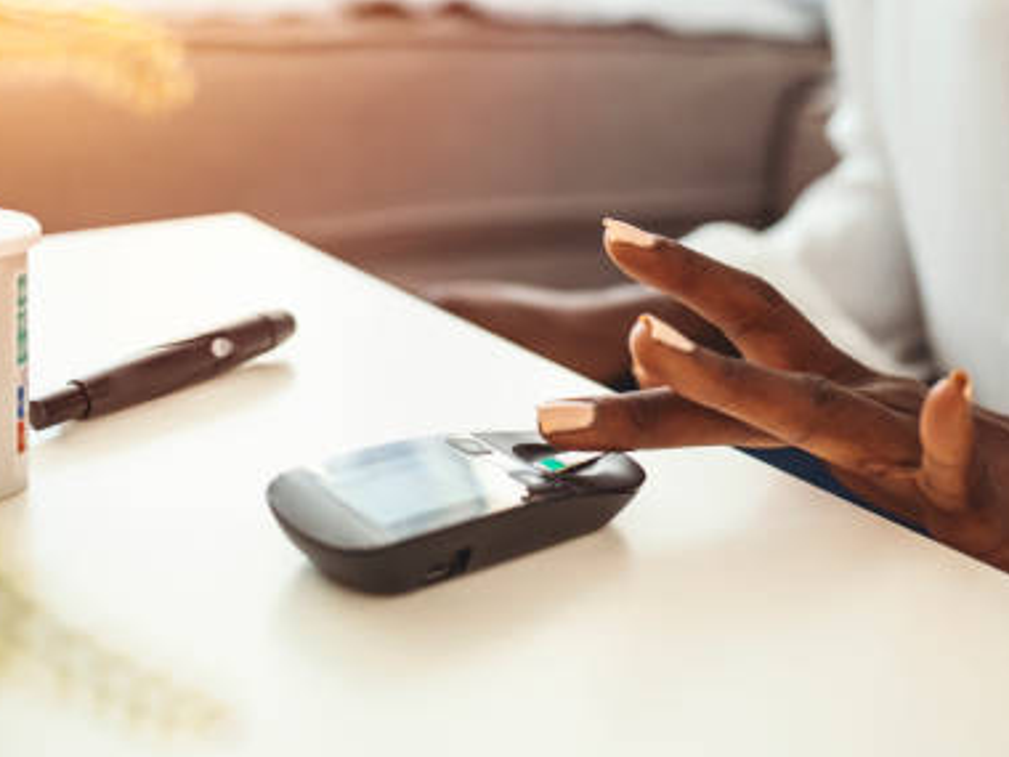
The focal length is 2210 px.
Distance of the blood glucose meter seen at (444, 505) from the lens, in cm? 52.7
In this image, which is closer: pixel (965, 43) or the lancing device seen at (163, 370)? lancing device seen at (163, 370)
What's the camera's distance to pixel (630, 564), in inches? 21.3
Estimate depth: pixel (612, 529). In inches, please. 22.0
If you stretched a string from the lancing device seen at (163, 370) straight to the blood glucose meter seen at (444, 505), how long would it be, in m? 0.130
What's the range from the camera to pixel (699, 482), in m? 0.592
